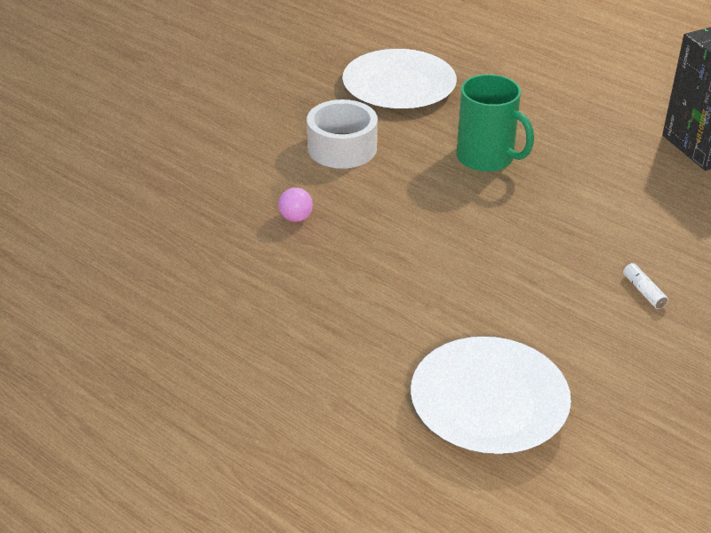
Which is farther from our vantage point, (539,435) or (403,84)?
(403,84)

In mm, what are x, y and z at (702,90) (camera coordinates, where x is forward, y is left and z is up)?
(1486, -450, 229)

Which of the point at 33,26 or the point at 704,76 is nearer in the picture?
the point at 704,76

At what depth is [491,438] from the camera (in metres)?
1.164

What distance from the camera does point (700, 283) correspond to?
1.355 m

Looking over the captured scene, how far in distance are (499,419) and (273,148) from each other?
560 mm

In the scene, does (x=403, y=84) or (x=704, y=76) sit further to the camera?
(x=403, y=84)

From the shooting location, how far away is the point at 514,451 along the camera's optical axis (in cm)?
113.0

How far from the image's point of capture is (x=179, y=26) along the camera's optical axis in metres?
1.822

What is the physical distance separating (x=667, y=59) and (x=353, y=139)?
0.561 m

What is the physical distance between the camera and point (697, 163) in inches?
60.54

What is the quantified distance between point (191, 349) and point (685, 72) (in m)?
0.747

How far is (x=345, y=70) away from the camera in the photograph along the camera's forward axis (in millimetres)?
1690

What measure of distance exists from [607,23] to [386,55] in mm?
379

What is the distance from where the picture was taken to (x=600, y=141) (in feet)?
5.185

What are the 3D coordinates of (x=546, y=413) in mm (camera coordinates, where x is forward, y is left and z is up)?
(1183, -197, -152)

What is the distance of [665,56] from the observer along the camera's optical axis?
5.765 feet
